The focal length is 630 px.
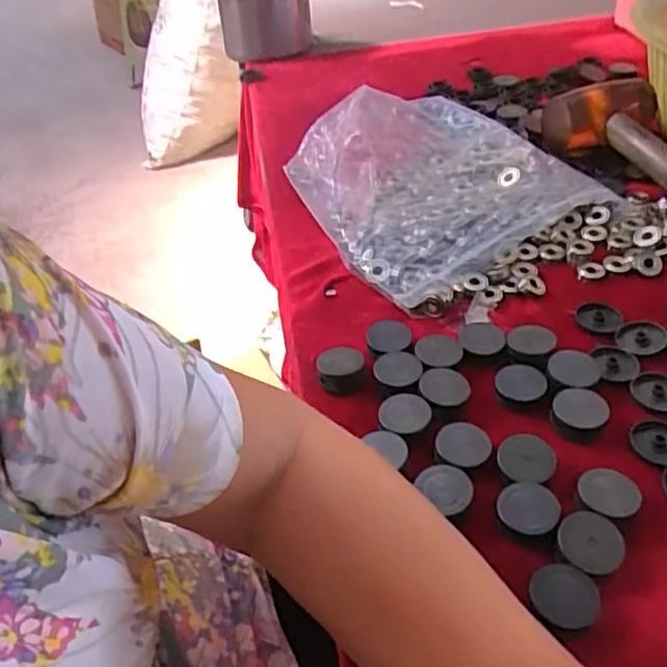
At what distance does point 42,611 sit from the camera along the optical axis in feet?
0.79

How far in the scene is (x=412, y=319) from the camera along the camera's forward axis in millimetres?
480

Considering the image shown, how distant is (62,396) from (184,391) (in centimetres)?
5.1

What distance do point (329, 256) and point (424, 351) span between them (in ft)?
0.50

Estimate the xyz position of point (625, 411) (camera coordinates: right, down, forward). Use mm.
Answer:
(185, 50, 400)

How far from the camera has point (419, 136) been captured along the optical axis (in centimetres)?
66.7

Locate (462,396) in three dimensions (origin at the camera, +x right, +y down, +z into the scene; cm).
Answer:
(8.5, 4.1, 41.3)

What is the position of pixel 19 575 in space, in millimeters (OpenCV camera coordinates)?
(-112, 86, 225)

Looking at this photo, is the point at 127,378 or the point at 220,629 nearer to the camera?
the point at 127,378

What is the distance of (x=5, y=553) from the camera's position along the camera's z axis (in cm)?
21.6

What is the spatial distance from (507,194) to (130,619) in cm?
43.6

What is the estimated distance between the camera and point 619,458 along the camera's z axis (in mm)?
374

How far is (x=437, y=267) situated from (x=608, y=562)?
255 millimetres

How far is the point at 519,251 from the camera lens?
517 millimetres

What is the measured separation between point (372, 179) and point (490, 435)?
30.7cm

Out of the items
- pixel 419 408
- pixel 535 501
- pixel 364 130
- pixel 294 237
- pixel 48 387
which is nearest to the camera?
pixel 48 387

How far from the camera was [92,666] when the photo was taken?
256 millimetres

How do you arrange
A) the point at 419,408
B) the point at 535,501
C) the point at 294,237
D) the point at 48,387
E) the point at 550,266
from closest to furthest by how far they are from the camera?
the point at 48,387, the point at 535,501, the point at 419,408, the point at 550,266, the point at 294,237

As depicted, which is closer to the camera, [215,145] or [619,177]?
[619,177]

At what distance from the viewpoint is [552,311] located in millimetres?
479

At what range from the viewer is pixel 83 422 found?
228mm

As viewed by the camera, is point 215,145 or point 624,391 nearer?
point 624,391

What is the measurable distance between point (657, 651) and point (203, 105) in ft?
6.82
